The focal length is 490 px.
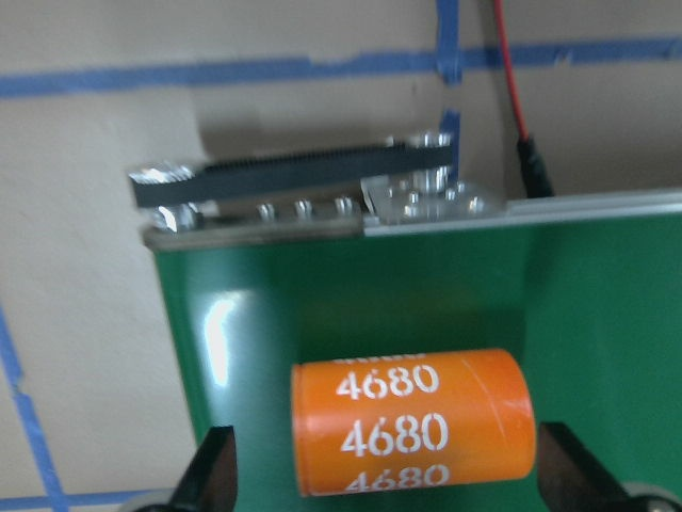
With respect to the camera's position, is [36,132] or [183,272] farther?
[36,132]

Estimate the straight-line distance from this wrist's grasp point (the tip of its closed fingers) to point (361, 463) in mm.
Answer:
14

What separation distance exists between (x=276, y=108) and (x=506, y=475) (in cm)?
17.9

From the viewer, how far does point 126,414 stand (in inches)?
11.27

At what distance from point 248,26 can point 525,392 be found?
18.7 cm

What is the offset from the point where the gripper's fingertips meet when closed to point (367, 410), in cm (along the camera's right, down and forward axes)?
(-0.5, -0.6, 0.8)

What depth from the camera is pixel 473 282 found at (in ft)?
0.610

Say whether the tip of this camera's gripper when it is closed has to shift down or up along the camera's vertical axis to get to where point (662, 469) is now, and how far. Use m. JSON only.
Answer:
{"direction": "down", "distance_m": 0.039}

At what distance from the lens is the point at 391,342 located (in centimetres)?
19.4

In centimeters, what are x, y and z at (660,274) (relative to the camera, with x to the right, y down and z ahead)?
(12.1, 0.6, 18.8)

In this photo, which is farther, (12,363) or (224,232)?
(12,363)

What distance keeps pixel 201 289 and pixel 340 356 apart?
2.33 inches

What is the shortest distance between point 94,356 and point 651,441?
280 mm

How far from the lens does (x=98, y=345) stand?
10.60 inches

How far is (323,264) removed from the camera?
0.593 ft

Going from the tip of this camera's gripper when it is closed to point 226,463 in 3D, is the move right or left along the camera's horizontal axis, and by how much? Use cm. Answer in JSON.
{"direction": "left", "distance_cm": 4.5}

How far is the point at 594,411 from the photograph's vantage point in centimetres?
21.0

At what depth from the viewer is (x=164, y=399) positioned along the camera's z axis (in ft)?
0.930

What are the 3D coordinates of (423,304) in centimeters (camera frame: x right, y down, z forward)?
(3.0, 1.8, 18.9)

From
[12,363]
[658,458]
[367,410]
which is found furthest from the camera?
[12,363]

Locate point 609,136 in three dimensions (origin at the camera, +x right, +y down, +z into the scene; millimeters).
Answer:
(129, -59, 240)

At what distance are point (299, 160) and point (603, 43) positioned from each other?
0.505ft

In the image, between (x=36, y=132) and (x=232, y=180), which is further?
(x=36, y=132)

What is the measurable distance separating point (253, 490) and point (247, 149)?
15.4cm

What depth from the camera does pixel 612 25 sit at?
222 mm

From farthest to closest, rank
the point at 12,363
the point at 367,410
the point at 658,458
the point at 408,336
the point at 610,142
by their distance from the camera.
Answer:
the point at 12,363, the point at 610,142, the point at 658,458, the point at 408,336, the point at 367,410

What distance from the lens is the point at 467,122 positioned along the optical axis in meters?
0.235
